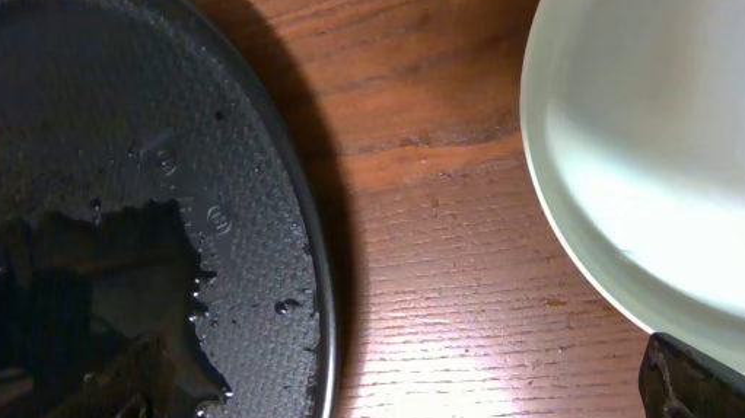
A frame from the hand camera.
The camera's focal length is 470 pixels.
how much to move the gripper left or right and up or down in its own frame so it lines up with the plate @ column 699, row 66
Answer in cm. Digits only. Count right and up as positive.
(10.7, 4.5)

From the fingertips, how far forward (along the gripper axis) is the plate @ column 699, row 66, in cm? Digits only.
10.3

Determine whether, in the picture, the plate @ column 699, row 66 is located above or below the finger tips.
above

